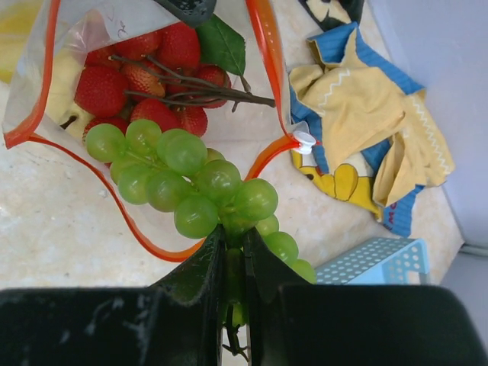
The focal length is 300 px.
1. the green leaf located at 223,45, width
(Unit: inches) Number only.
1.6
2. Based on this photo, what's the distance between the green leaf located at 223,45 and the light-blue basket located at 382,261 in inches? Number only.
14.2
